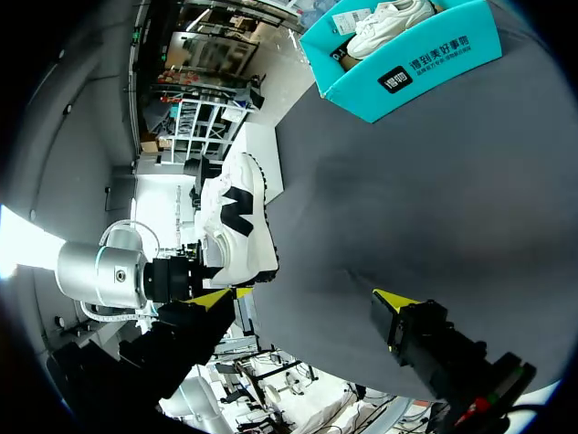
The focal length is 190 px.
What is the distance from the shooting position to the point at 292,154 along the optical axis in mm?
658

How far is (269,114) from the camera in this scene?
2.655 m

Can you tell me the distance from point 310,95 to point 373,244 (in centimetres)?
53.7

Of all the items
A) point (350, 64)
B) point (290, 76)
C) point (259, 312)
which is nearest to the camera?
point (350, 64)

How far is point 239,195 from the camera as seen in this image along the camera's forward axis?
0.351 metres

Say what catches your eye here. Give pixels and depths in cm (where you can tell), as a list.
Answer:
- shoe [236,222]: 32.7 cm
- shoebox [426,67]

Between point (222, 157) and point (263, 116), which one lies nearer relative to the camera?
point (263, 116)

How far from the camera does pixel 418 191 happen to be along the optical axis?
0.976 feet

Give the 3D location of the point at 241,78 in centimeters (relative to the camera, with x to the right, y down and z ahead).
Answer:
(-99.4, -275.0, 299.8)

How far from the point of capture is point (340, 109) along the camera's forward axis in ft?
1.518

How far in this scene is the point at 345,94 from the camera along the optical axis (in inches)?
11.48

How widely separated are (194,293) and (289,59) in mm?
3235

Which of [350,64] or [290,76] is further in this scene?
[290,76]

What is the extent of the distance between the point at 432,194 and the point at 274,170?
54.8 cm

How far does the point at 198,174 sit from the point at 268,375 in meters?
3.782

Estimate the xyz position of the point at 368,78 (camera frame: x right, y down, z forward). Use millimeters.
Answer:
(131, -243, 247)

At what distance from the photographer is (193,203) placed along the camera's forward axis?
11.648 ft

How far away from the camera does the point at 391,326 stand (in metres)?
0.074
